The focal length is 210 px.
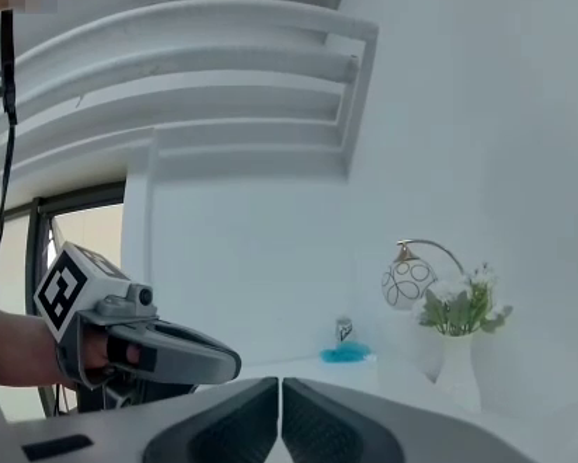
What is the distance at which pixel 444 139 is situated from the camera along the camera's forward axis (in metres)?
0.489

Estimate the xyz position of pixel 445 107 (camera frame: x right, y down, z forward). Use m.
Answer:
(0.401, -0.340, 0.468)

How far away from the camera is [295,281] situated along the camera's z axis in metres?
0.871

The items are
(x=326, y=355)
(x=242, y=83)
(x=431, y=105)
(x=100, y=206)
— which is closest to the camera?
(x=431, y=105)

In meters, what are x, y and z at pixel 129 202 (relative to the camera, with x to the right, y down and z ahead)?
(-0.680, -0.152, 0.796)

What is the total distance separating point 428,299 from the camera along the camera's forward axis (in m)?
0.333

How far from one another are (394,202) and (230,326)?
767 mm

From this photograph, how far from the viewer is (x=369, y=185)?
0.858m

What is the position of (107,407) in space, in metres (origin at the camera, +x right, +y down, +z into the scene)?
(-0.164, 0.148, 0.109)

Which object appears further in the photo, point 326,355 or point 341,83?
point 341,83

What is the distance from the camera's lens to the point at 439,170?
50.9cm

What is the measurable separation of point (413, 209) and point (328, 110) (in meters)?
0.821

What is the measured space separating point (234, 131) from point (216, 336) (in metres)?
0.963

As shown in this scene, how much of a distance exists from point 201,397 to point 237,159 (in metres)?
1.031

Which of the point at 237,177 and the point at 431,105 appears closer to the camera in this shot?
the point at 431,105

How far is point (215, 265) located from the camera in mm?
829

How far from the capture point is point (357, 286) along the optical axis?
916 mm

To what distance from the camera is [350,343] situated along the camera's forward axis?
0.776 metres

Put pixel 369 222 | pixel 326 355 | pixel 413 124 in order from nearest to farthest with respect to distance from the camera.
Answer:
pixel 413 124 < pixel 326 355 < pixel 369 222

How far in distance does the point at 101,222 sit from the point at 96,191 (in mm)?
210

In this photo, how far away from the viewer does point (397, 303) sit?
43.1 centimetres

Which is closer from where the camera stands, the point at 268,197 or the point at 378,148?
the point at 378,148

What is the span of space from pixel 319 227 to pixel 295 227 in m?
0.109
